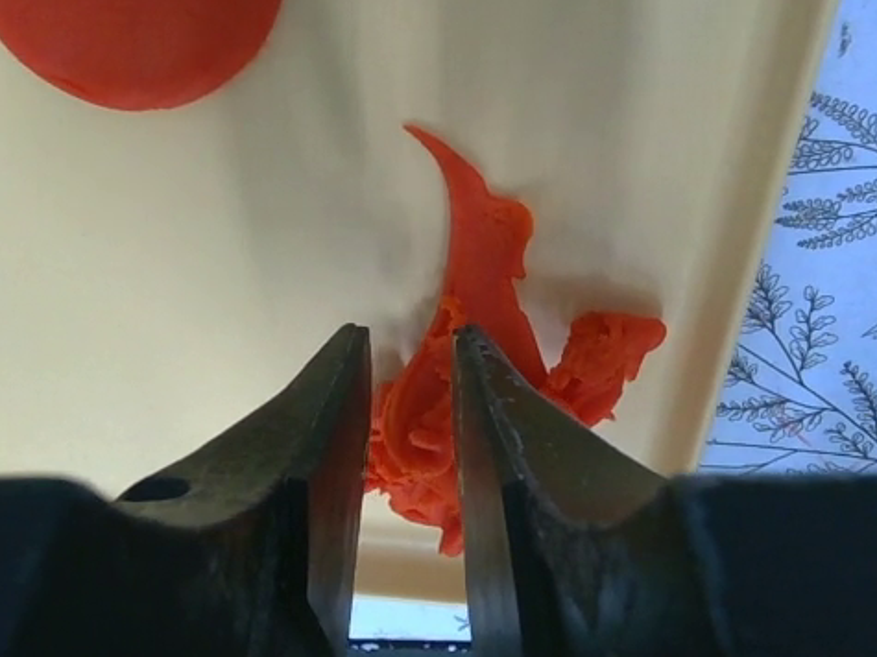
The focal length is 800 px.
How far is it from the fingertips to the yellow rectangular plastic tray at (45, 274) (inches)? 3.6 in
